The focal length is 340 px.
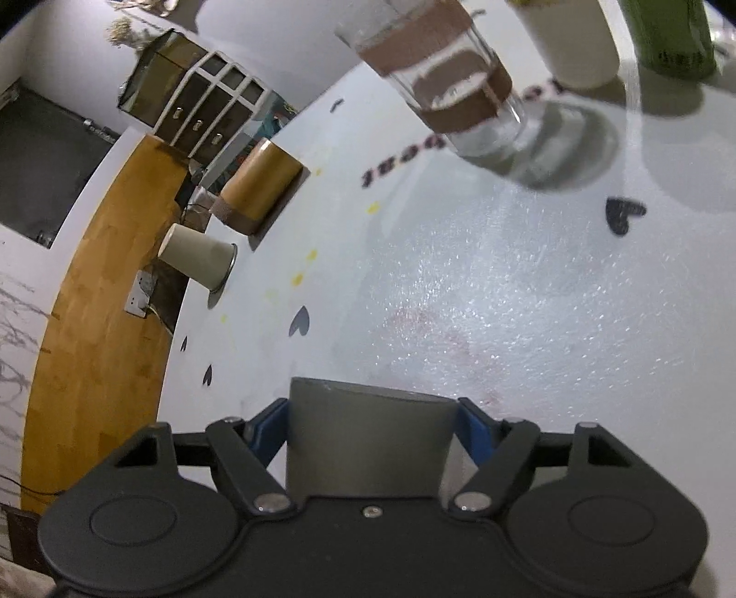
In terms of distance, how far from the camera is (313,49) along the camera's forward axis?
3.001ft

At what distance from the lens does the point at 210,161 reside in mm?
1108

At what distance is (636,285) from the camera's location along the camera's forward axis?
5.05 inches

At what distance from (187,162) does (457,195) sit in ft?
5.220

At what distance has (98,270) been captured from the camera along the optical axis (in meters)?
0.939

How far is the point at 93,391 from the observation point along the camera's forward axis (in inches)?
33.11

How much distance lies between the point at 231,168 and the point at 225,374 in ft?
3.262

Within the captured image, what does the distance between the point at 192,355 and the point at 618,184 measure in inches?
21.85

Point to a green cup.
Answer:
(666,31)

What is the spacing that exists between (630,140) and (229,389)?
42.7 cm

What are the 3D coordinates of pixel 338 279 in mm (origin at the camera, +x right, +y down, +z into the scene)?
(-31, -34, 285)

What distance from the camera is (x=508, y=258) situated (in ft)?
0.604

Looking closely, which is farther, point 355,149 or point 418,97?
point 355,149

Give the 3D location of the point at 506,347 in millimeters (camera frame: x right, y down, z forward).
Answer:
(67, 14, 167)

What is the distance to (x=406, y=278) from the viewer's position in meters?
0.232

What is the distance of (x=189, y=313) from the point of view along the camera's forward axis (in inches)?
21.97

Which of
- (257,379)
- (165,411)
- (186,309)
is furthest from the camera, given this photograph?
(186,309)

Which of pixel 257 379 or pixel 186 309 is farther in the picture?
pixel 186 309

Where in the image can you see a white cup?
(574,41)

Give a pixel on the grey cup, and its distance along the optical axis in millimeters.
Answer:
[368, 441], 111 millimeters
